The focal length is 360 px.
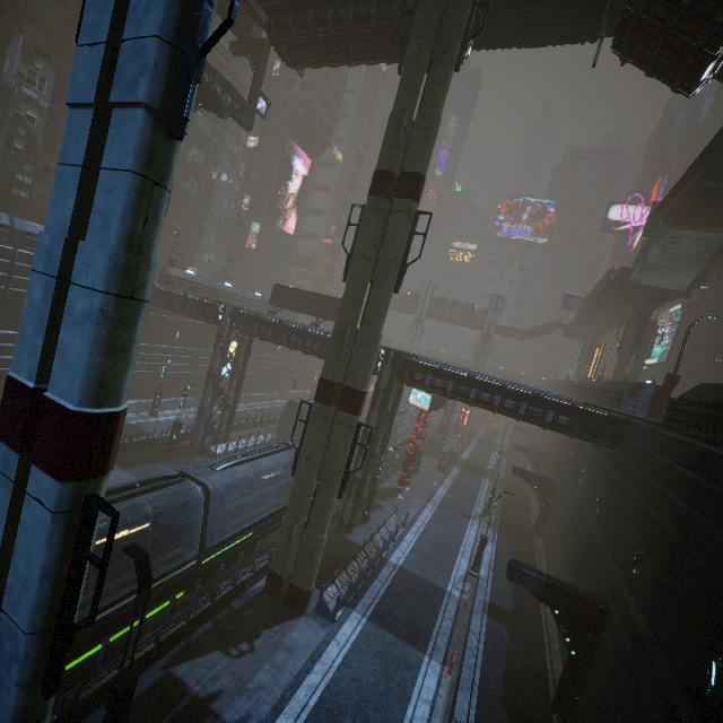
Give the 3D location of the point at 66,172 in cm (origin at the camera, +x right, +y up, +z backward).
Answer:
(-470, 301, -575)

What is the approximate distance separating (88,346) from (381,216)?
40.4ft

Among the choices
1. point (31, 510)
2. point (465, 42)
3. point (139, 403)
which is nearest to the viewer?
point (31, 510)

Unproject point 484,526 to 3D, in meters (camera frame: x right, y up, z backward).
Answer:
(9.28, -12.53, -27.36)

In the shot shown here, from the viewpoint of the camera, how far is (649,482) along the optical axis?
1355 centimetres

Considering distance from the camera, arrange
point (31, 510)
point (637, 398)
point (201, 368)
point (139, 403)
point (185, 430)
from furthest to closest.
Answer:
1. point (201, 368)
2. point (139, 403)
3. point (185, 430)
4. point (637, 398)
5. point (31, 510)

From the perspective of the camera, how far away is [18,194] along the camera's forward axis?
3300 centimetres

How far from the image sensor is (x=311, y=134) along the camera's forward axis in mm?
63281

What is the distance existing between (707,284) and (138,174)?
169ft

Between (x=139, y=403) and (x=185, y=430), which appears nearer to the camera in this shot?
(x=185, y=430)

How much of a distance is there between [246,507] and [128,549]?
38.8ft

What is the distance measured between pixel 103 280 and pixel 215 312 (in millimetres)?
24647

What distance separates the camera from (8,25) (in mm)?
31125

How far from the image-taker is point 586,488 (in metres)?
22.3

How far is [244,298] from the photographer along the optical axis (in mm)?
47656

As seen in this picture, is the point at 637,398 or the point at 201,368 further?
the point at 201,368

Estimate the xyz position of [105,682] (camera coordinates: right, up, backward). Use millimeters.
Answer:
(-7454, -9363, -10531)

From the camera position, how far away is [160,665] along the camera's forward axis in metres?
12.1

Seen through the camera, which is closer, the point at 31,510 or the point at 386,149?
the point at 31,510

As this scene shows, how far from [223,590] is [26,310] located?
1338 cm

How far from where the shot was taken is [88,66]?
5551 mm

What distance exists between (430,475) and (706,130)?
93304 mm

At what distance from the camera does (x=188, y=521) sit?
608 inches
